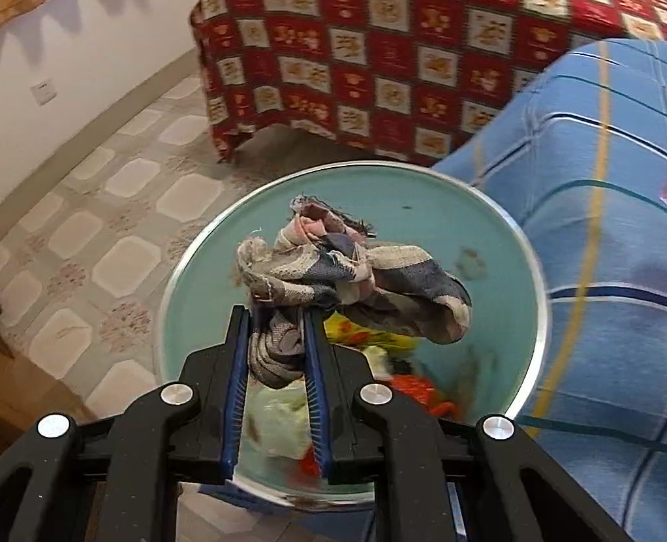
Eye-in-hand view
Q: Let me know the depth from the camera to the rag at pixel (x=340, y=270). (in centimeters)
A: Roughly 12.3 cm.
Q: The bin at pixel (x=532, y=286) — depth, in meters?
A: 0.205 m, roughly.
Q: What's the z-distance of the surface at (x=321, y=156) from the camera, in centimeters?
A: 121.1 cm, roughly.
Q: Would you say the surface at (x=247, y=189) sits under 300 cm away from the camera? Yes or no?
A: yes
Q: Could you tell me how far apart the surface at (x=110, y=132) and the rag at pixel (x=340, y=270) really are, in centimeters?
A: They're about 176.7 cm apart.
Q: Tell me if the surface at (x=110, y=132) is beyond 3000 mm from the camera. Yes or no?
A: no
